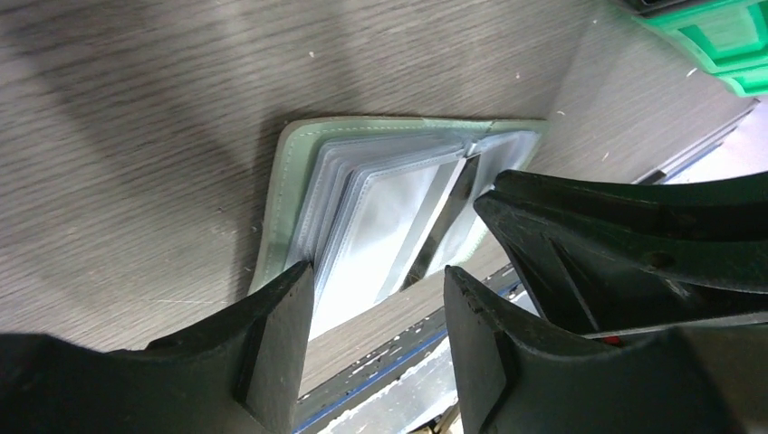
How far off is the green cover at 305,135 from the hand's fingertips (metres)? 0.058
